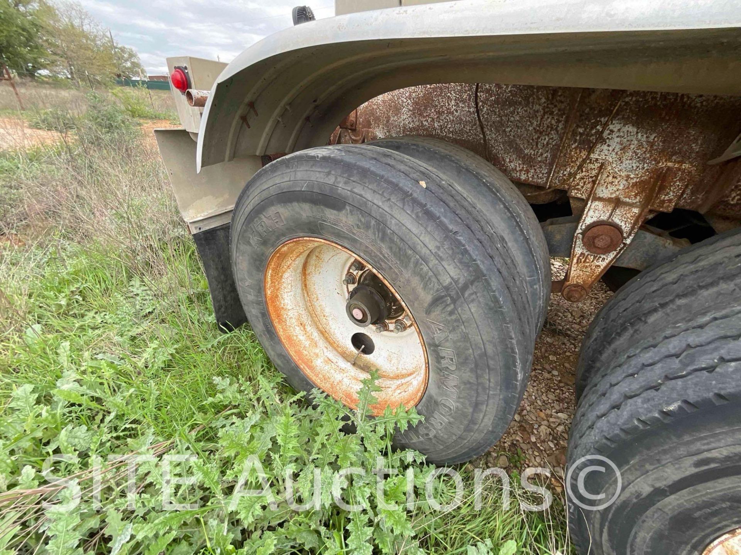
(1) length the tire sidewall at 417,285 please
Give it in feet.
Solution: 3.4
